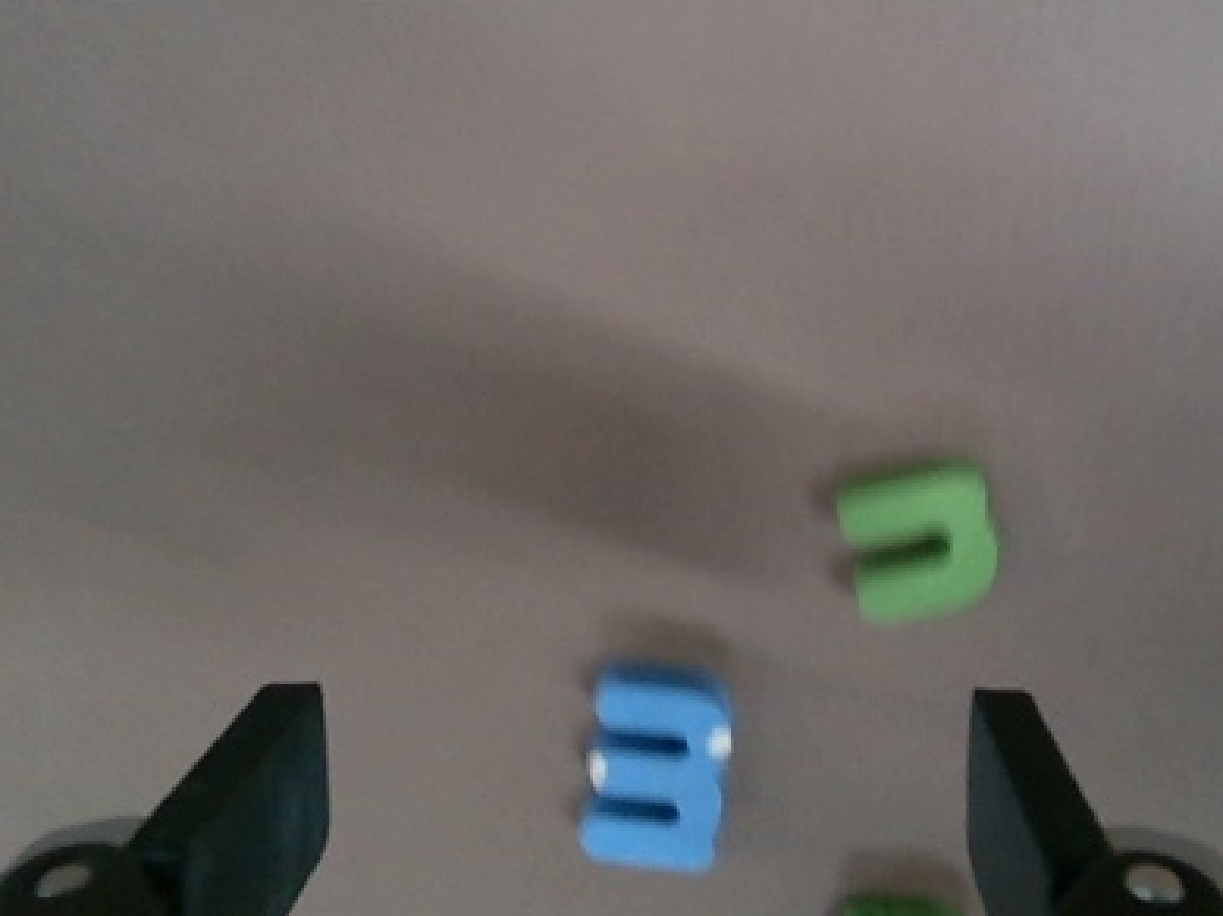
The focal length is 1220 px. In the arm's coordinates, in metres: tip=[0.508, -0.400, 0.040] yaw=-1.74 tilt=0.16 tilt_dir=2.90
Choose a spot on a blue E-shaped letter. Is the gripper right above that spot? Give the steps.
Blue E-shaped letter: at (656, 763)
Going straight down, the gripper lands at: (665, 601)
Offset right in the image: about -0.001 m
Offset up in the image: about -0.028 m
Image right, in the arm's axes = (cos(yaw), sin(yaw)) = (cos(-1.74), sin(-1.74)) = (-0.168, -0.986)
Image up, in the arm's axes = (-sin(yaw), cos(yaw)) = (0.986, -0.168)
Move = offset right * image right + offset up * image up = -0.001 * (-0.168, -0.986) + (-0.028) * (0.986, -0.168) = (-0.027, 0.006) m
Target = tip + move = (0.508, -0.400) + (-0.027, 0.006) = (0.481, -0.394) m
Length of the move = sqrt((-0.027)^2 + 0.006^2) = 0.028 m
Lined up (within 0.02 m)? 0.028 >= 0.02, so no
